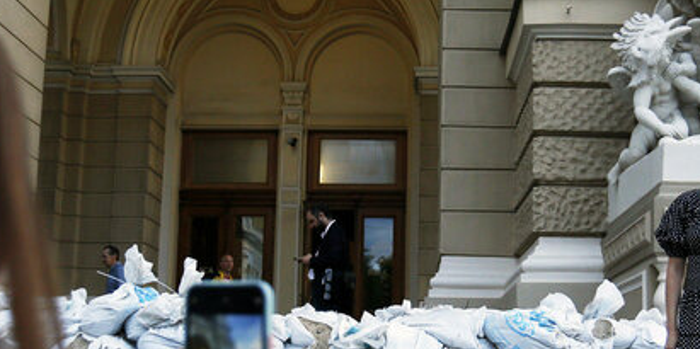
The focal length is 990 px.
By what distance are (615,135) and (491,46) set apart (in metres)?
1.78

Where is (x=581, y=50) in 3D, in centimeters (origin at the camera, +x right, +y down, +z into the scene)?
(178, -95, 754)

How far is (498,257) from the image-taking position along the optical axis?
838 centimetres

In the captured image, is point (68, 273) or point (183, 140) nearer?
point (68, 273)

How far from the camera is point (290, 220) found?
53.6 ft

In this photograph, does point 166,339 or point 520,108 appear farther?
point 520,108

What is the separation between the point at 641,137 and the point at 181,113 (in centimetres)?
1150

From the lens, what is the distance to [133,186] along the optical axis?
14.5 meters

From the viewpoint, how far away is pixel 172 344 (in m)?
4.29

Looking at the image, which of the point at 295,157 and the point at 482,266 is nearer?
the point at 482,266

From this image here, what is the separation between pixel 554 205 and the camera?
7390mm

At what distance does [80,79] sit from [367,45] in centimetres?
491

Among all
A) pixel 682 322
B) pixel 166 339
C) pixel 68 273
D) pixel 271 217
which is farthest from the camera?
pixel 271 217

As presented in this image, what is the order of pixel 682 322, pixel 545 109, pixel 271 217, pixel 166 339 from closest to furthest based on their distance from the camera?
pixel 682 322
pixel 166 339
pixel 545 109
pixel 271 217

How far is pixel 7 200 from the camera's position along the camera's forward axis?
2.36 ft

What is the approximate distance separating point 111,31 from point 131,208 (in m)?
2.76

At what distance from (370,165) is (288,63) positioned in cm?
226

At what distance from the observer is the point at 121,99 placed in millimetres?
15031

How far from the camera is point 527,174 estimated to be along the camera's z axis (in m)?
7.82

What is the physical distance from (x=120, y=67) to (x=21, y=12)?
5194mm

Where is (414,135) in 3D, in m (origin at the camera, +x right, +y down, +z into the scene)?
(1.05, -0.63, 15.93)

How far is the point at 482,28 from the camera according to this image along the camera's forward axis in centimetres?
886

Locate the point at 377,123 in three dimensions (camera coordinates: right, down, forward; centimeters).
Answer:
(47, -85, 1674)
